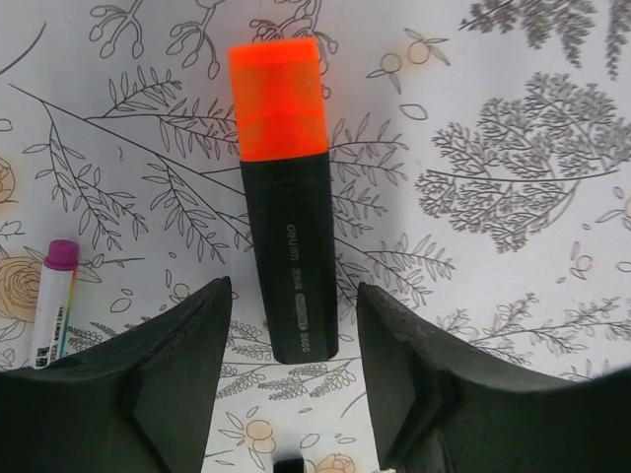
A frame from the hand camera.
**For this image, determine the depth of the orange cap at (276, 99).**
0.118 m

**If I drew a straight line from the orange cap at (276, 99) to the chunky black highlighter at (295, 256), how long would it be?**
0.048 m

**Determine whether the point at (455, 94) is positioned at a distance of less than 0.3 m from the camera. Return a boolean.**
true

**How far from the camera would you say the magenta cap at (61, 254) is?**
0.137 m

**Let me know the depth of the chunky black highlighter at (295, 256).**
0.135 m

